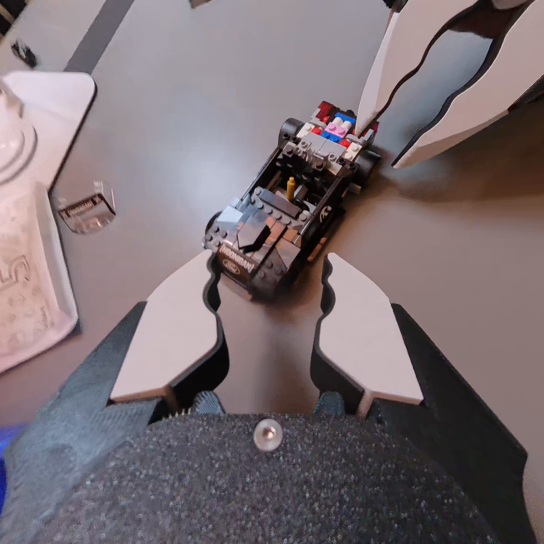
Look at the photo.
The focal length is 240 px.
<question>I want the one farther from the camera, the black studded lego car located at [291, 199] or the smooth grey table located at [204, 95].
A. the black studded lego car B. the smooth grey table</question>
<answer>B</answer>
